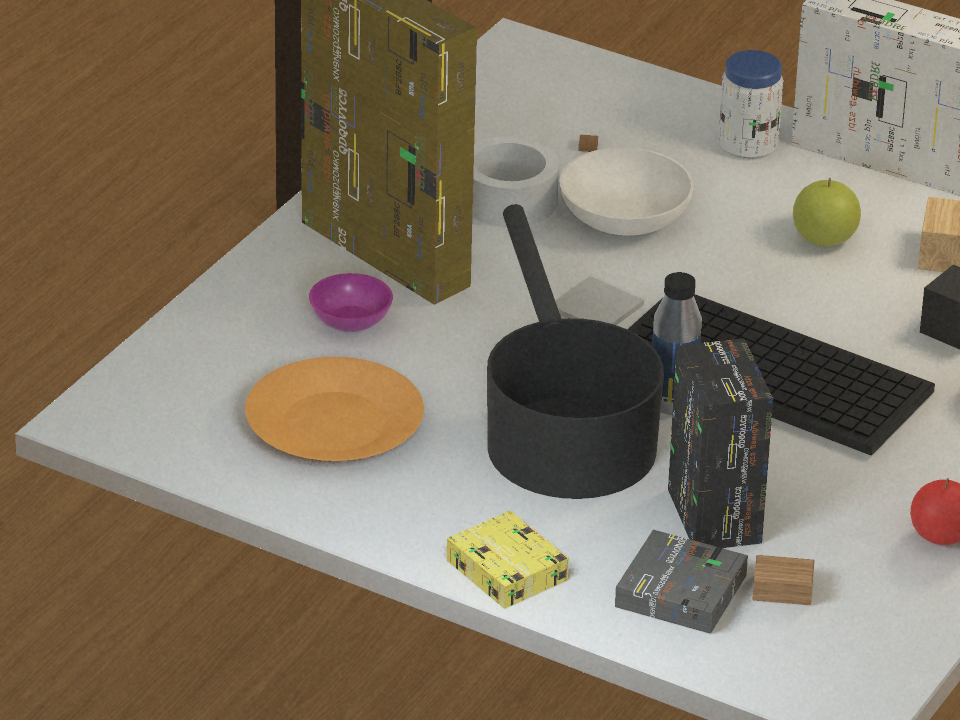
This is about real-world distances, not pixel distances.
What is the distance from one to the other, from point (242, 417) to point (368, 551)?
24.7 centimetres

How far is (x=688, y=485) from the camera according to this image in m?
3.82

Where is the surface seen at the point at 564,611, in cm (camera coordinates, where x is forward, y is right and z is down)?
(374.3, 7.8, 23.2)

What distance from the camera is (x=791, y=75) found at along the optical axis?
20.572 feet

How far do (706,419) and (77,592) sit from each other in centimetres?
163.2

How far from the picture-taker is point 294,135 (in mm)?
5756

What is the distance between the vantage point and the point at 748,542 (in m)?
3.83

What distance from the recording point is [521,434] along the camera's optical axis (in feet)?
12.67

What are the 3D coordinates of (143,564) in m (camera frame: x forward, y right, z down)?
(5.228, -0.433, 0.263)

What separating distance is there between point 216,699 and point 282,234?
3.094 feet

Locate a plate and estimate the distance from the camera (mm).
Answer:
[334,408], 3991 mm

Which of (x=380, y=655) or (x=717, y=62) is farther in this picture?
(x=717, y=62)

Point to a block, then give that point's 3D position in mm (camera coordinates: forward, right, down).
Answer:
(783, 580), at (3748, 280, 203)

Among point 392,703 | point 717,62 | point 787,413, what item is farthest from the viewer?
point 717,62

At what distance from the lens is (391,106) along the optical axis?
4072mm

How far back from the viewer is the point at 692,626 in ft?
12.22

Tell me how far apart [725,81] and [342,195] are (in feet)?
1.50

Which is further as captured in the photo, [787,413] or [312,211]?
[312,211]

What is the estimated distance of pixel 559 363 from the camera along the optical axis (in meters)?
3.99
